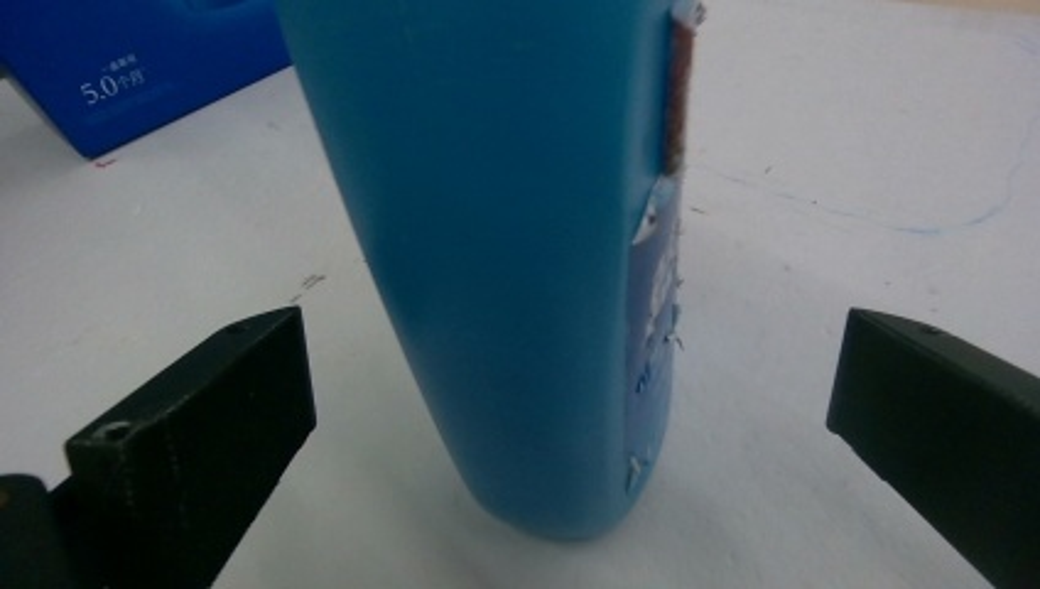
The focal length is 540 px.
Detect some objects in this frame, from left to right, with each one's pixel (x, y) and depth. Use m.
- blue box: [106, 74]; 0.286 m
- blue plastic bottle: [504, 170]; 0.060 m

